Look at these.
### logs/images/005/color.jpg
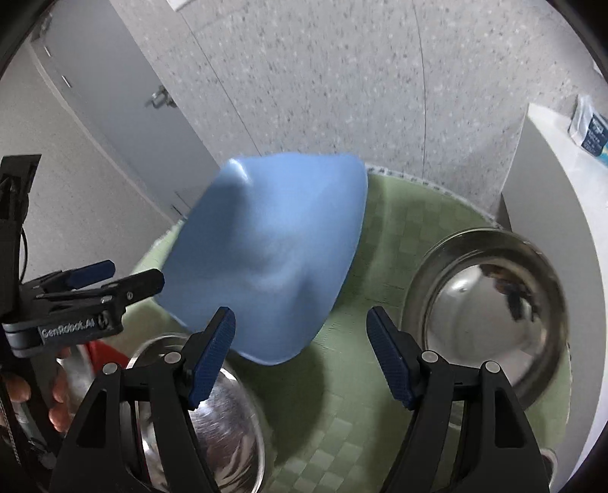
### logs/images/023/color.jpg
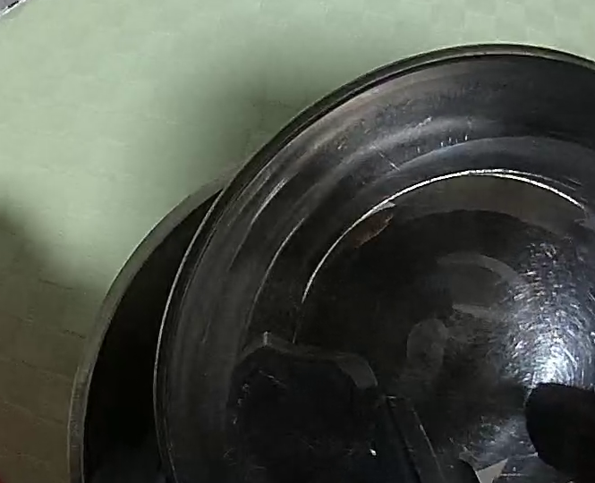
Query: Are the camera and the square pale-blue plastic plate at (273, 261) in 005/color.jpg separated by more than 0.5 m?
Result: nope
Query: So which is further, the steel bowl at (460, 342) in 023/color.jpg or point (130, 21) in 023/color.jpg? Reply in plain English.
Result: Point (130, 21) in 023/color.jpg is further away.
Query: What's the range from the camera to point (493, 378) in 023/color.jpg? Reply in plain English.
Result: Roughly 0.142 m.
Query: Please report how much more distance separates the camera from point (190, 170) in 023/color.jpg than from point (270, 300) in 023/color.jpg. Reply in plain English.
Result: I'd say 0.085 m.
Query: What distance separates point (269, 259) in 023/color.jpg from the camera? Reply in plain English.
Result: Approximately 0.135 m.
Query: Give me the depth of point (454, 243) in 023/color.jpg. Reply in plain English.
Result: Estimated at 0.147 m.
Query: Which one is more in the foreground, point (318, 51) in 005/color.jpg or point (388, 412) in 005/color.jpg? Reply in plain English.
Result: Point (388, 412) in 005/color.jpg is closest.
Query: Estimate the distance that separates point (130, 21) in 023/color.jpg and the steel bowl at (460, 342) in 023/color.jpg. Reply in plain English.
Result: They're about 0.199 m apart.
